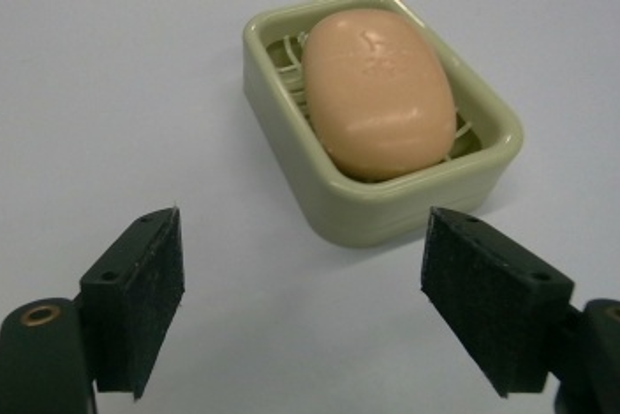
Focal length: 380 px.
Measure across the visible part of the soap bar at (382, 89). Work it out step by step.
Physical span ≈ 5.9 cm
Edges: (315, 133), (436, 56)
Span in the image = √((436 - 315)² + (133 - 56)²) = 143 px
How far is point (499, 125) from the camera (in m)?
0.147
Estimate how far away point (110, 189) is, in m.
0.175
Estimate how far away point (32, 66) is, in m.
0.225
